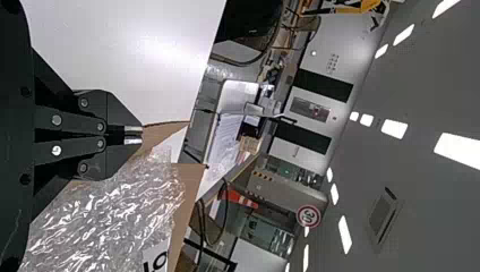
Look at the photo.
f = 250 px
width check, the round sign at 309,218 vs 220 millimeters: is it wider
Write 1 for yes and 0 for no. 1
